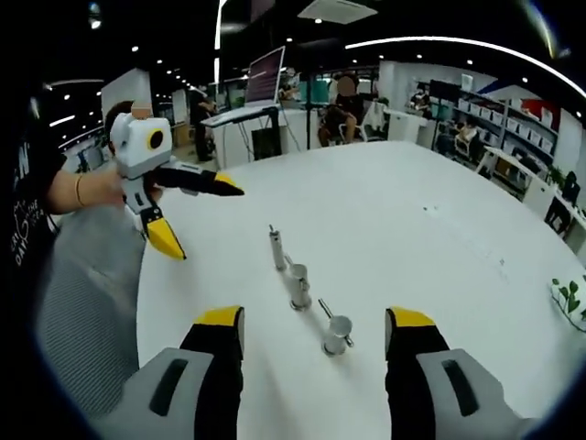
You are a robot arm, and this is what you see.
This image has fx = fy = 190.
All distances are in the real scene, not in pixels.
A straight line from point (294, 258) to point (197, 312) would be 0.159 m long.
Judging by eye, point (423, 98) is 3.052 m from the camera.
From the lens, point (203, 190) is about 0.235 m away.
